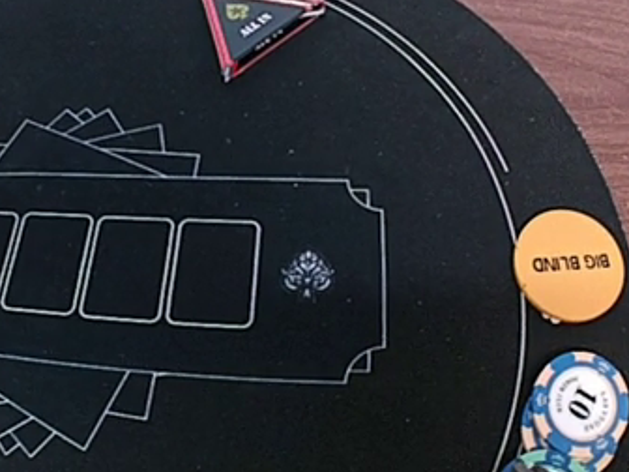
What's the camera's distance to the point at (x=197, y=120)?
From the viewpoint of this photo, the point at (x=197, y=120) is 28.2cm away.

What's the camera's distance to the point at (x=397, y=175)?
From the viewpoint of this photo, the point at (x=397, y=175) is 26.9cm away.

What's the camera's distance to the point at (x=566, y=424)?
From the viewpoint of this photo, the point at (x=566, y=424) is 21.3cm away.

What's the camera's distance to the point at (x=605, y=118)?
From the viewpoint of this photo, the point at (x=605, y=118) is 28.8cm away.

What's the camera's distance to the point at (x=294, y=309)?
From the viewpoint of this photo, the point at (x=294, y=309) is 24.0cm away.

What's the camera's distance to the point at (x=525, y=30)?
From the viewpoint of this photo, the point at (x=525, y=30) is 31.5cm away.

